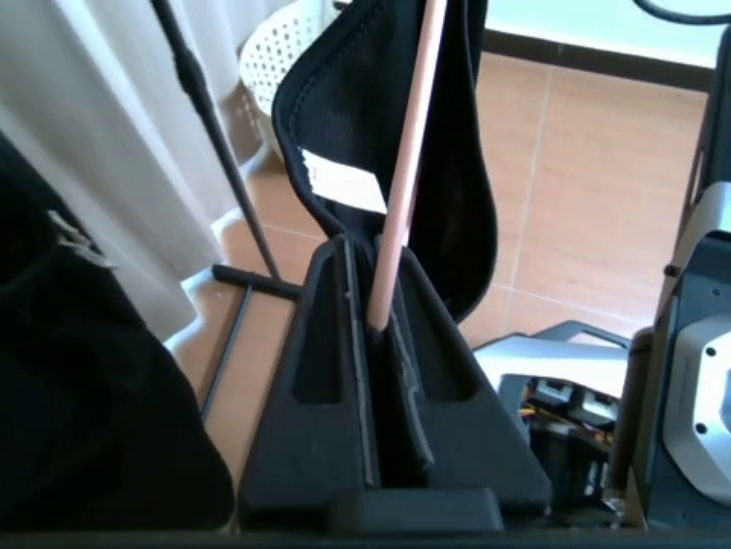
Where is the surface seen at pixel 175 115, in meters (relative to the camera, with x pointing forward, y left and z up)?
(0.971, 0.386, 0.324)

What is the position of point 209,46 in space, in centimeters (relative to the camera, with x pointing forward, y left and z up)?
(100.5, 32.8, 47.8)

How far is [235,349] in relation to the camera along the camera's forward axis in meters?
1.296

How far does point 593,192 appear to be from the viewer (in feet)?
4.848

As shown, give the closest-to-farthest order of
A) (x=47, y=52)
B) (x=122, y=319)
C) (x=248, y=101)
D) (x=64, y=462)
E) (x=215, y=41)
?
(x=64, y=462), (x=122, y=319), (x=47, y=52), (x=215, y=41), (x=248, y=101)

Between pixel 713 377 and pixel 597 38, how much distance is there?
1475mm

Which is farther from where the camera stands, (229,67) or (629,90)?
(629,90)

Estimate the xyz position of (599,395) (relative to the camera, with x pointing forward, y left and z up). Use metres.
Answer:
(1.054, -0.480, -0.251)

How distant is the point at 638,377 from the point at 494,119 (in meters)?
1.226

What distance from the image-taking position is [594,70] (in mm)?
1623

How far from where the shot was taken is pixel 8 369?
27.1 cm

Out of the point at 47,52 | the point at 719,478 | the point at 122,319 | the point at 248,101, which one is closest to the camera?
the point at 719,478

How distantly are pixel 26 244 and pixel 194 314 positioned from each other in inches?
38.84

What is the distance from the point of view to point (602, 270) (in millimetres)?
1391

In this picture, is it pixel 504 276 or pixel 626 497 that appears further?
pixel 504 276

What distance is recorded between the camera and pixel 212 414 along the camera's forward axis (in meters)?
1.232

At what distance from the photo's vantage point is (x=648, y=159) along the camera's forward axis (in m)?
1.519

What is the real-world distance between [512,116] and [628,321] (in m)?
0.700

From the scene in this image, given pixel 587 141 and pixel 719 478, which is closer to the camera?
pixel 719 478

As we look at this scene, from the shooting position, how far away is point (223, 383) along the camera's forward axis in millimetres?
1264

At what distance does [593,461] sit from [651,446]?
2.219 ft

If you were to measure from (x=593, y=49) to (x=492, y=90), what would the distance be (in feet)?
1.029

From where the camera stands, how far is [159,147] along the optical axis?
0.931m
